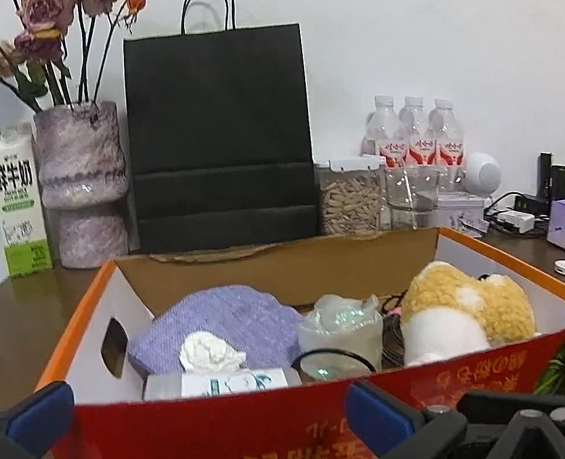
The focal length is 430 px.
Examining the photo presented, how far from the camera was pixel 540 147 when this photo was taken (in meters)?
0.823

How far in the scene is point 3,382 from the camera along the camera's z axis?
0.941 feet

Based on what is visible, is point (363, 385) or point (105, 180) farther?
point (105, 180)

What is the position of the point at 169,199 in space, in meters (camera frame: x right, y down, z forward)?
(-0.158, -0.044, 0.592)

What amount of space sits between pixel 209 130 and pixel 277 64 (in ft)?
0.446

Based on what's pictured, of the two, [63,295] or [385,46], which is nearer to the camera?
[63,295]

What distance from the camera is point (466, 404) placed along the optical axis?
0.454 feet

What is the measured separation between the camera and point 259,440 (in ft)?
0.561

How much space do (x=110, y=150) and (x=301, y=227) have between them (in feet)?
0.978

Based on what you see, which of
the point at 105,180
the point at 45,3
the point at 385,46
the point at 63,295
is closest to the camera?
the point at 45,3

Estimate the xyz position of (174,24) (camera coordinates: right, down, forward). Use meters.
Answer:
(-0.165, -0.346, 0.643)

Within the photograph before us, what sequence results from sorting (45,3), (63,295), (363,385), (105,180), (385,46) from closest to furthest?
(363,385) → (45,3) → (63,295) → (105,180) → (385,46)

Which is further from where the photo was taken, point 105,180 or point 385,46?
point 385,46

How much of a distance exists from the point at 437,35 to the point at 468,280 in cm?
63.5

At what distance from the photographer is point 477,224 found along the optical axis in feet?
2.191

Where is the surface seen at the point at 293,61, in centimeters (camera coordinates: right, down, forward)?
(2.3, -23.9, 58.0)

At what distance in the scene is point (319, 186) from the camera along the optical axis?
2.091 feet

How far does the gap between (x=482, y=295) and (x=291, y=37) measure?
453 millimetres

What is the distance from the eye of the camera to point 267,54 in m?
0.576

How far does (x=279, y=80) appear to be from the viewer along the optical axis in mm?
585

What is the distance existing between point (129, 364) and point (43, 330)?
18.3 cm

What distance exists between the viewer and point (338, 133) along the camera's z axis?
0.737 metres

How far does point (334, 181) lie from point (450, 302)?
15.58 inches
